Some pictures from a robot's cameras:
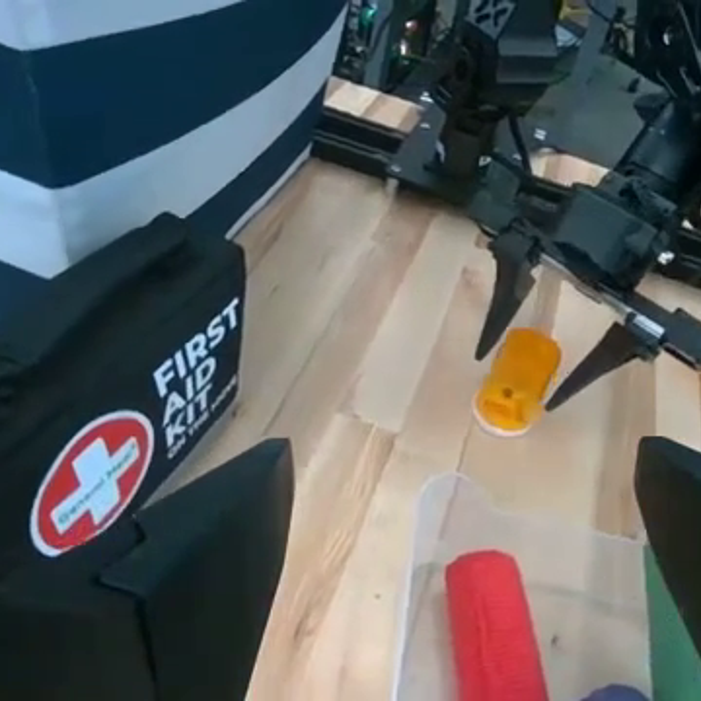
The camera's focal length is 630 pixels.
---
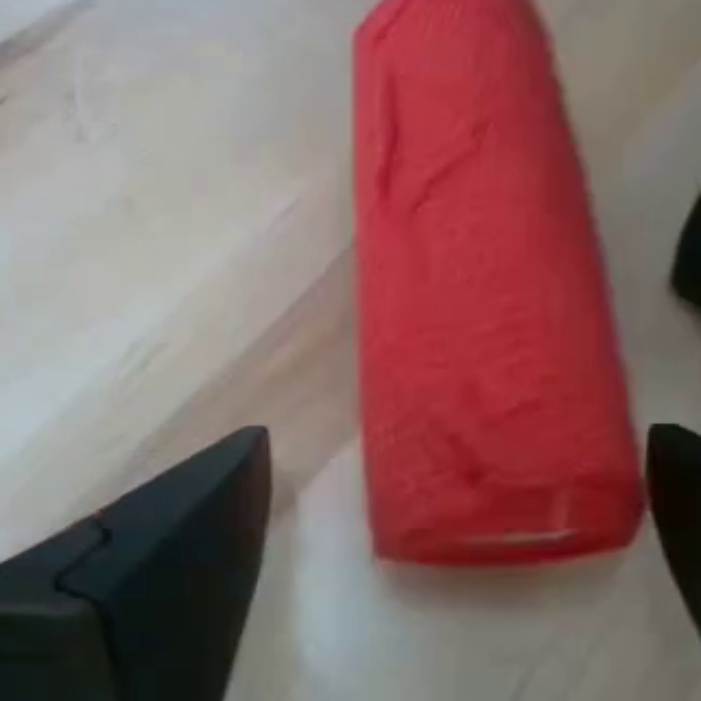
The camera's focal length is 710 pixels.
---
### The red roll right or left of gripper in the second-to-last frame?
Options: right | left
right

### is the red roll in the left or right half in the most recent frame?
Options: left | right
right

